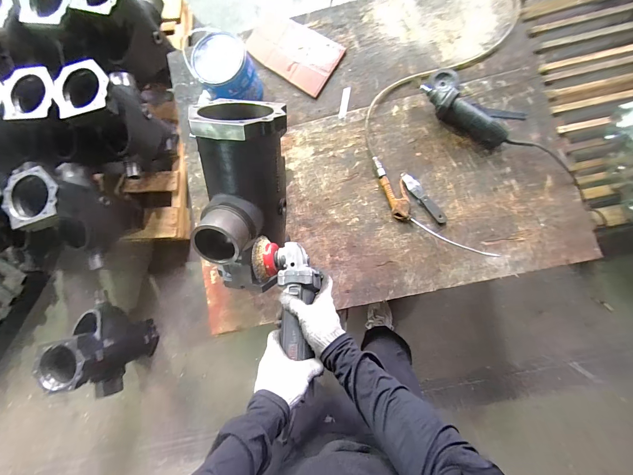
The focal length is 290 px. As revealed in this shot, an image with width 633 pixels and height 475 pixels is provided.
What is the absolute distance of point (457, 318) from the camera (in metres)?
1.299

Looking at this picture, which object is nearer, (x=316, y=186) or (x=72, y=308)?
(x=316, y=186)

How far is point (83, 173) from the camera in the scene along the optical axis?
3.819 ft

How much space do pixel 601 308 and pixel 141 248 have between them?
2112 mm

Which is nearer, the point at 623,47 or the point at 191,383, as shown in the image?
the point at 191,383

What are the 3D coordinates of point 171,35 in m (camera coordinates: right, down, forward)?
(-0.677, -0.944, 1.377)

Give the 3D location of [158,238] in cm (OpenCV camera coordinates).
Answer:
(-73.6, 0.5, 137.7)

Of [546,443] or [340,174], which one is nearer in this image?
[340,174]

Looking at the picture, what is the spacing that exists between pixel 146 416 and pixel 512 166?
1.848 meters

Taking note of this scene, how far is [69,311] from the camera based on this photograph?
156.7cm

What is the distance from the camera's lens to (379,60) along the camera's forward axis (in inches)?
36.73

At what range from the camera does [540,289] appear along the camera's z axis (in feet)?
4.350

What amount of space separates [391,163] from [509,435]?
121.0 cm

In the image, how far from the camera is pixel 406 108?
0.897 m

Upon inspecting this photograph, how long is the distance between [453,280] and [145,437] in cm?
157.7

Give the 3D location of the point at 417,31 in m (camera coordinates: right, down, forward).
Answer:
(0.320, -0.651, 0.931)

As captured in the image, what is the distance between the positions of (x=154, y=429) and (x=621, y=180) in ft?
7.869

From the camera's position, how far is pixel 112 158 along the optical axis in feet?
3.758

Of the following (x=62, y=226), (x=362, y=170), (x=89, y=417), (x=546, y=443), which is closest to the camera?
(x=362, y=170)

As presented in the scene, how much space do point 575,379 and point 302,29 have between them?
5.576ft

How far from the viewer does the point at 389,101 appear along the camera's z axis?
905 mm

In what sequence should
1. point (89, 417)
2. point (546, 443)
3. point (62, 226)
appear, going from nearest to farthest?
point (62, 226)
point (546, 443)
point (89, 417)

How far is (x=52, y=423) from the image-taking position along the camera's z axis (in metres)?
1.467
